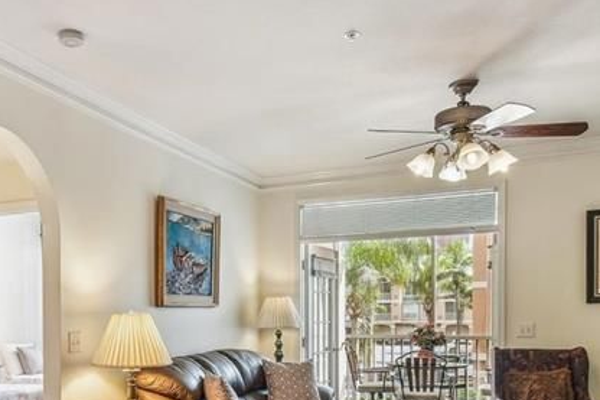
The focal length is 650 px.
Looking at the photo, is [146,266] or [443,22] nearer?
[443,22]

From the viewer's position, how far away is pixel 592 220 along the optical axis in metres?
5.94

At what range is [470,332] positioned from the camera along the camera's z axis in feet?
22.4

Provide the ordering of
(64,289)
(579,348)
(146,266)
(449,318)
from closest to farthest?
(64,289) → (146,266) → (579,348) → (449,318)

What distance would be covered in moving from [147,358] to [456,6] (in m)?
2.37

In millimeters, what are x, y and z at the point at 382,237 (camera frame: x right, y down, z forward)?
(725, 396, 6520)

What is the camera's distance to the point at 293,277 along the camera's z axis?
6.64 metres

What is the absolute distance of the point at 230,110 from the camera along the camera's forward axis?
455 cm

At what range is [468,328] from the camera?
22.5 feet

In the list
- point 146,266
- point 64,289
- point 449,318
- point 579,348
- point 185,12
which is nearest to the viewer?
point 185,12

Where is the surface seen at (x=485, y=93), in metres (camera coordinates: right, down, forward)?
(1.08, -0.61, 4.52)

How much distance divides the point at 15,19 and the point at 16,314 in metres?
5.32

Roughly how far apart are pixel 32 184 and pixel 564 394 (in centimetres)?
427

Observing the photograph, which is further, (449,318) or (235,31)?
(449,318)

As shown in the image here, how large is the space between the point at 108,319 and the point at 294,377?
5.81 ft

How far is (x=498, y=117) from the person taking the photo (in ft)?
12.5

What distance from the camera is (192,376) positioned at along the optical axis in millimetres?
4126

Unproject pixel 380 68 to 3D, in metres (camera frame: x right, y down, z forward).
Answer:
(0.39, -0.69, 3.93)

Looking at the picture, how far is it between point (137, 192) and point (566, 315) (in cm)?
370

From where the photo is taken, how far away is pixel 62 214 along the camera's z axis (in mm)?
3631

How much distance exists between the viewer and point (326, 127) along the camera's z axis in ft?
16.8

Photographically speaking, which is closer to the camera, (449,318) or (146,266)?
(146,266)

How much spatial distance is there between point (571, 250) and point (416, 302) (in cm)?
156
